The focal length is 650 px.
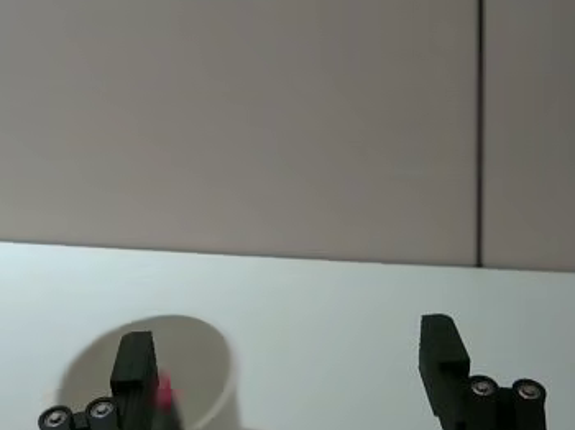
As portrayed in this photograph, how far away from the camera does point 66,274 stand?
574 millimetres

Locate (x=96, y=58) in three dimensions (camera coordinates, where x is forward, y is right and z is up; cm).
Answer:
(51.8, -15.7, 12.9)

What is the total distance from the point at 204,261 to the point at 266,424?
0.602 feet

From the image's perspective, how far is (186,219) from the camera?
598 millimetres

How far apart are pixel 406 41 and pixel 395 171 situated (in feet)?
0.367

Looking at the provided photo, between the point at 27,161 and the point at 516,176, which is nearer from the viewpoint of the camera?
the point at 516,176

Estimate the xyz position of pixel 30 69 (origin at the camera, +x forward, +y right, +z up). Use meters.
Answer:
(0.535, -0.218, 0.124)

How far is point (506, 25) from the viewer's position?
44.6 cm

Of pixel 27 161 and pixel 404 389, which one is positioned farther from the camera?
pixel 27 161

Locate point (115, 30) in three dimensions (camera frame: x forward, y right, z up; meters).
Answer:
(0.500, -0.137, 0.147)

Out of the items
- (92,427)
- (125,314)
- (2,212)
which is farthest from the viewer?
(2,212)

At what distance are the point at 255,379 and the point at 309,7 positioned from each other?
27.6 centimetres

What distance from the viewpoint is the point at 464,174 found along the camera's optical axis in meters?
0.521

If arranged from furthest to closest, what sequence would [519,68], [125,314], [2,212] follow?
[2,212]
[125,314]
[519,68]

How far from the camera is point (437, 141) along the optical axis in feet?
1.669

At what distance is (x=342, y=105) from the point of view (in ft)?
1.658

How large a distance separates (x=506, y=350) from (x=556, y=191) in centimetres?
13.2

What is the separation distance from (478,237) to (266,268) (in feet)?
0.607

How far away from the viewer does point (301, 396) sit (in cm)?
47.1

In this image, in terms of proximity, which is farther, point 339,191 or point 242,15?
point 339,191

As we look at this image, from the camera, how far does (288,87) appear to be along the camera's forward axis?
50.5cm

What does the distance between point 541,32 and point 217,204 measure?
0.993 ft

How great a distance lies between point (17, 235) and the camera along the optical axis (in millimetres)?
646
